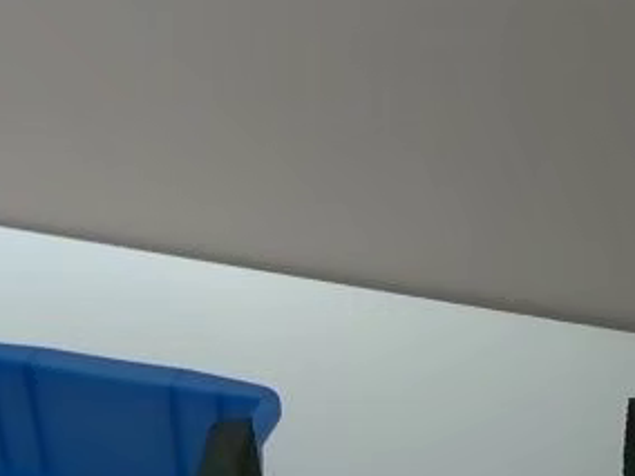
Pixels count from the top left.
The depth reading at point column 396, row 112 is 57.0 cm.
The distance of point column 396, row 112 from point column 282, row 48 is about 8.7 cm.
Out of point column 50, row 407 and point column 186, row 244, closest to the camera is point column 50, row 407.
